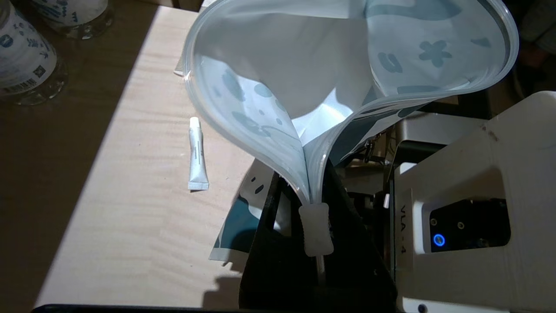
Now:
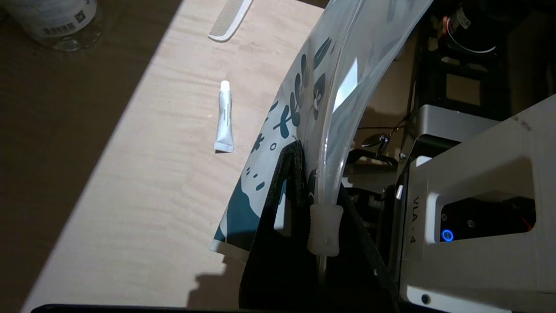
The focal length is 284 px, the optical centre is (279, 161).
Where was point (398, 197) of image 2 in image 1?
[385, 206]
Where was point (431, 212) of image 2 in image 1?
[417, 221]
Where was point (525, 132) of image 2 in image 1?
[493, 142]
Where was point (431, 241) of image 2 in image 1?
[421, 251]
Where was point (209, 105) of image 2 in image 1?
[180, 144]
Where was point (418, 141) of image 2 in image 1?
[400, 147]
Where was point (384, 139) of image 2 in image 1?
[369, 145]
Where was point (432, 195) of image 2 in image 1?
[417, 204]
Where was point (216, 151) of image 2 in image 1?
[191, 190]
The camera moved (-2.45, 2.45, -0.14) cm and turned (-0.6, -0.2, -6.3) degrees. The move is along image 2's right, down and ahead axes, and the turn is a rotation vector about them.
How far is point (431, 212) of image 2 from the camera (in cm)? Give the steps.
Same point in image 1: (417, 221)
Lens distortion: small
Corrected for the turn = (417, 221) rotated by (0.6, 0.2, 6.3) degrees = (411, 233)
Shift in y = 233 - 212 = 21 px
Pixels from centre = 233 - 161 = 72 px
Depth = (focal length * move down - pixels from centre * move ahead) / shift = (284 * 2.45 - 72 * (-0.14)) / 21 = (695.8 - (-10.08)) / 21 = 705.88 / 21 = 33.6 cm
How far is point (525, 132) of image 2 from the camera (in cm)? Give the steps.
Same point in image 1: (493, 142)
Lens distortion: small
Corrected for the turn = (493, 142) rotated by (0.6, 0.2, 6.3) degrees = (496, 163)
Shift in y = 163 - 132 = 31 px
Pixels from centre = 163 - 161 = 2 px
Depth = (focal length * move down - pixels from centre * move ahead) / shift = (284 * 2.45 - 2 * (-0.14)) / 31 = (695.8 - (-0.28)) / 31 = 696.08 / 31 = 22.5 cm
